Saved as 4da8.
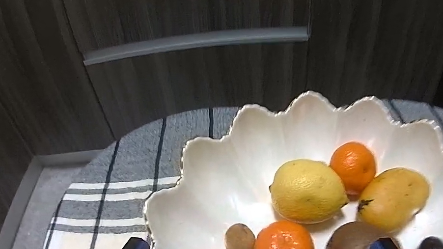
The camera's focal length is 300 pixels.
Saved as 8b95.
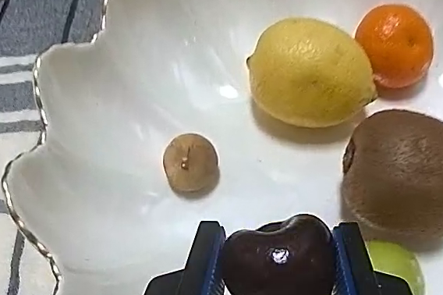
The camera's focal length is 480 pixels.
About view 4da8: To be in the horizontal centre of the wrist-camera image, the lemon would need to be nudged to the left.
